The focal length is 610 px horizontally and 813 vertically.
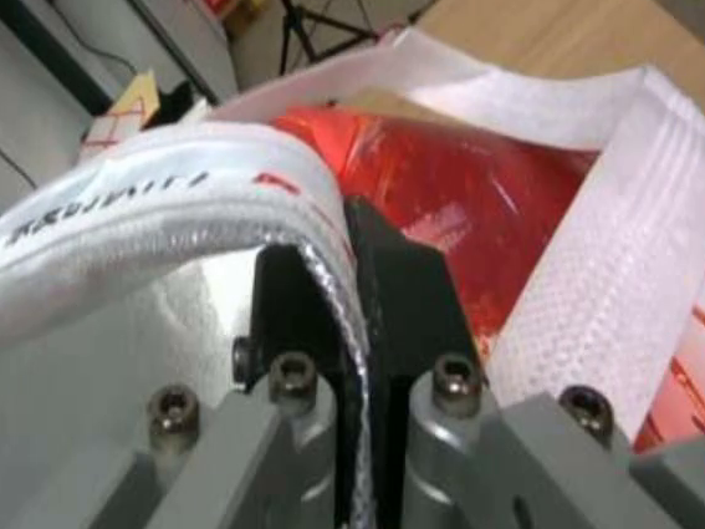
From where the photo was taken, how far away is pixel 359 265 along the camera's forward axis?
0.119 metres

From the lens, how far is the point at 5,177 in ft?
3.197

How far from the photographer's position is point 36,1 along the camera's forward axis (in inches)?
52.34

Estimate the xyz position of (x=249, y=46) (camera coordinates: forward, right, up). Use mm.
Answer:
(2344, -416, 651)

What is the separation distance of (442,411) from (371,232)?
4.0 centimetres

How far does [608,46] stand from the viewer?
21.03 inches

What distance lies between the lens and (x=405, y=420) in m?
0.099

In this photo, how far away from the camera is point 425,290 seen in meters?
0.114

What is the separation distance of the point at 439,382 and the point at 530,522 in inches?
0.76

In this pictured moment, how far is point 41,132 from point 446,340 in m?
1.228

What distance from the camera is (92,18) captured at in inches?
57.24

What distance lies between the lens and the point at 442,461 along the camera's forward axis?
0.091 m

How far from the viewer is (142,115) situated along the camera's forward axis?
1.197 m

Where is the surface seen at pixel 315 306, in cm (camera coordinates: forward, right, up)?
(11.1, -0.7, -0.6)

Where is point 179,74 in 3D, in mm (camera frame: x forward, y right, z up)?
(1734, -518, 425)
